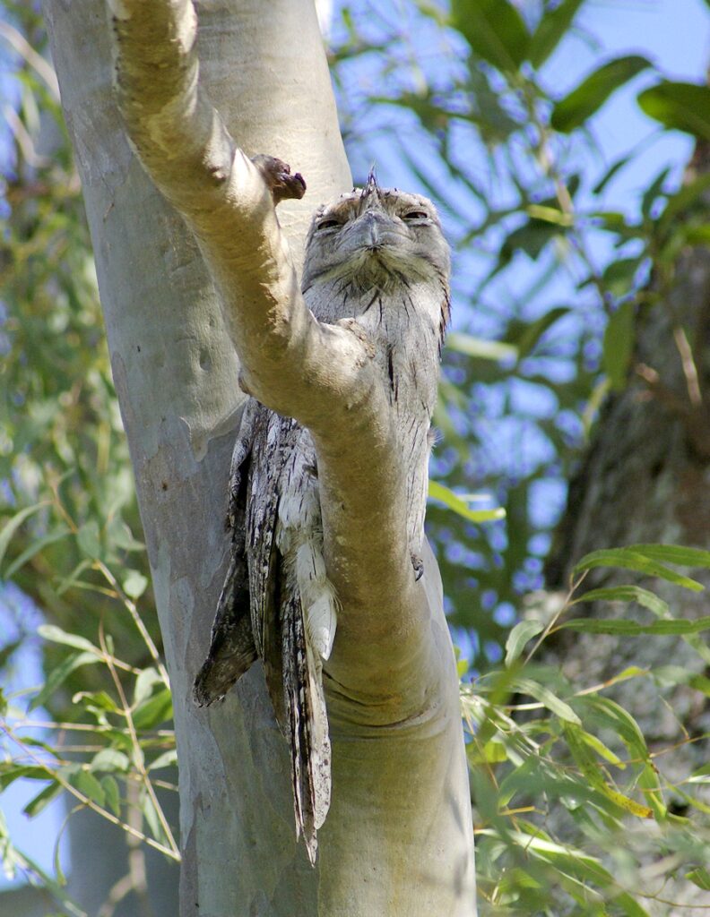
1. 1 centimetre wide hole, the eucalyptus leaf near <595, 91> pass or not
no
